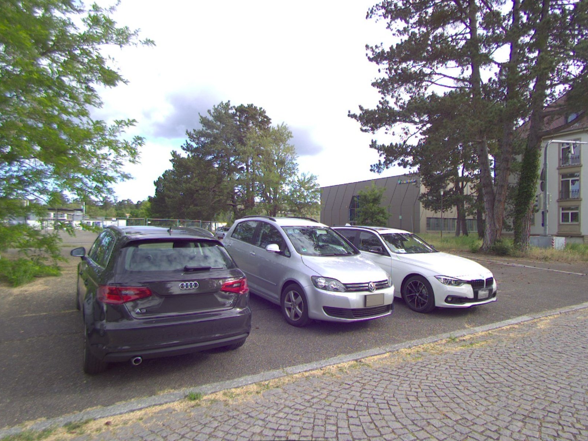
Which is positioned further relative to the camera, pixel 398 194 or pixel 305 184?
pixel 398 194

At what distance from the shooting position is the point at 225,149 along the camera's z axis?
49.9 meters

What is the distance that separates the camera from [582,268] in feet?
43.1

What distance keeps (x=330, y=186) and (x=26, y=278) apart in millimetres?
71030

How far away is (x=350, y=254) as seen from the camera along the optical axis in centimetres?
604

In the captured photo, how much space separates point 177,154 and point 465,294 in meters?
45.8

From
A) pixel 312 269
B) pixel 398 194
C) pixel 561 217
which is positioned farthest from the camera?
pixel 398 194

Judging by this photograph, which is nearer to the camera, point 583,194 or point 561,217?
point 583,194

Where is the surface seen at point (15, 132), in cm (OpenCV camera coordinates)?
(-628, -191, 814)

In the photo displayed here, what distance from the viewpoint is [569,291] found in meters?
8.73

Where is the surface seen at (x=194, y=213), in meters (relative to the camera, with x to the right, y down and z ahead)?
(-12.81, -0.87, 46.77)

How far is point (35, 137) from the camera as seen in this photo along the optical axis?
352 inches

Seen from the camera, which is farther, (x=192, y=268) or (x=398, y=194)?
(x=398, y=194)

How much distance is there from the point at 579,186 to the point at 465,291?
4316cm

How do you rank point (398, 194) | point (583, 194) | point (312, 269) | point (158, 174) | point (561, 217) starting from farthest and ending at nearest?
point (158, 174) > point (398, 194) > point (561, 217) > point (583, 194) > point (312, 269)

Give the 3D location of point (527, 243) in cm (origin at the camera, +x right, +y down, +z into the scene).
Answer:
(1257, 121, 1953)

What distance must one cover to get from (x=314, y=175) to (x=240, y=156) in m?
11.3

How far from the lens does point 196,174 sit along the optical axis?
5099 cm

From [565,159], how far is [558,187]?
3006 millimetres

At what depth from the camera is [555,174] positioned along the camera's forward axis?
41.1 meters

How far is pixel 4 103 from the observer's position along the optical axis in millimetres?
6299

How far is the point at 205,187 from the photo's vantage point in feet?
153

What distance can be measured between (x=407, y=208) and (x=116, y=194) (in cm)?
5163
